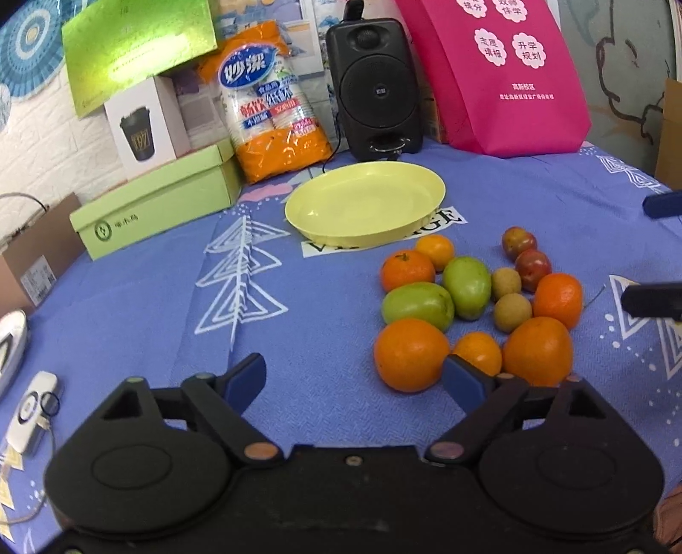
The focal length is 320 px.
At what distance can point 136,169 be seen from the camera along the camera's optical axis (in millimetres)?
390

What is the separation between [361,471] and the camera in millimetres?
53

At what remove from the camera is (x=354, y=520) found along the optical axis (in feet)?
0.134

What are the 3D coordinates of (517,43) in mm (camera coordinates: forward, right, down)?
(373, 283, -407)

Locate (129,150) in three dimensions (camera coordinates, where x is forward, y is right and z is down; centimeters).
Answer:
(37.1, -34.6, -20.3)

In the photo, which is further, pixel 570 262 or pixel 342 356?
pixel 570 262

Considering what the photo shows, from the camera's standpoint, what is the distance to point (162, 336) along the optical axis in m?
0.238

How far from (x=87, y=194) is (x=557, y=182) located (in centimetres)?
84.1

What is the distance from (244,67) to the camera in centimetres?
38.7

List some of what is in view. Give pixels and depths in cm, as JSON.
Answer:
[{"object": "blue patterned cloth", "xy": [323, 324], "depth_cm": 22.9}, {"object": "black speaker", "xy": [374, 85], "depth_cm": 40.3}, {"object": "large orange", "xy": [409, 354], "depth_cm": 16.2}, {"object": "fruits", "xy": [478, 306], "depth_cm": 19.9}, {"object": "yellow plate", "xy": [366, 204], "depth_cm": 36.4}]

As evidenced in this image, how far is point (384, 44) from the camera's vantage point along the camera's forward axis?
1.222 feet

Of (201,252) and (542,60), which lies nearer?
(201,252)

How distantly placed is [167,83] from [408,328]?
20.76 inches

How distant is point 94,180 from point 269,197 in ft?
1.386

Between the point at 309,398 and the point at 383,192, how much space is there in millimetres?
277

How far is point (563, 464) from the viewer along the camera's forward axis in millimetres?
45

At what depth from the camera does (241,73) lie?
15.34 inches

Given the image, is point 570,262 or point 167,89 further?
point 167,89
